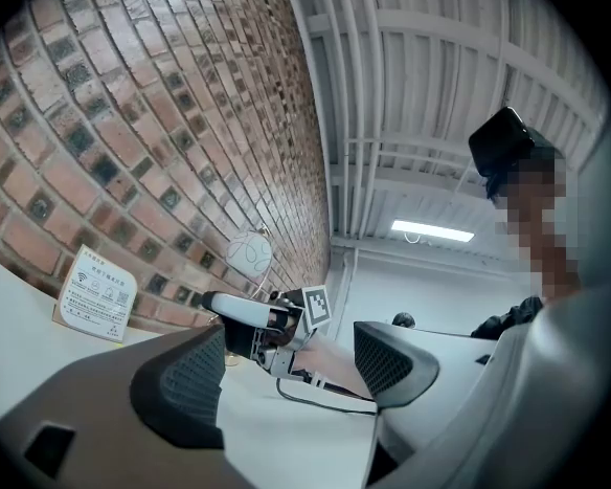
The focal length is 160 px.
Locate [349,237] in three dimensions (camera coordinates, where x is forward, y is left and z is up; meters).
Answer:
(2.853, -0.812, 0.134)

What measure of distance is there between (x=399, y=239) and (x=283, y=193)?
9.856ft

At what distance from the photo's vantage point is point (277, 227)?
82.3 cm

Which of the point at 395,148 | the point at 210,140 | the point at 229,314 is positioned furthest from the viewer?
the point at 395,148

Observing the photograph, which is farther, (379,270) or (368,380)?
(379,270)

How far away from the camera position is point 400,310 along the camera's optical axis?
2.591 meters

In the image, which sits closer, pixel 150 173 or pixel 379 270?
pixel 150 173

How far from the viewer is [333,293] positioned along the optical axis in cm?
308.5

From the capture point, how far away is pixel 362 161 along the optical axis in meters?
1.525

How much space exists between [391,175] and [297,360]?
2.257 meters

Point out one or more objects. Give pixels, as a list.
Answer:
- stand whole (94, 292)
- red brick wall (116, 138)

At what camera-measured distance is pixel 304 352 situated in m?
0.228

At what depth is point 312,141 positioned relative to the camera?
43.70 inches

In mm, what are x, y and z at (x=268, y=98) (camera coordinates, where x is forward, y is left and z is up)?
(520, 143, 623)

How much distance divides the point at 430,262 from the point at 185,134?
11.957 ft

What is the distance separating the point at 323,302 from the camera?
25.9 cm

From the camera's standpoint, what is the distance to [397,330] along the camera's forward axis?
73mm

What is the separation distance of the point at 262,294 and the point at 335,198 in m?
2.120
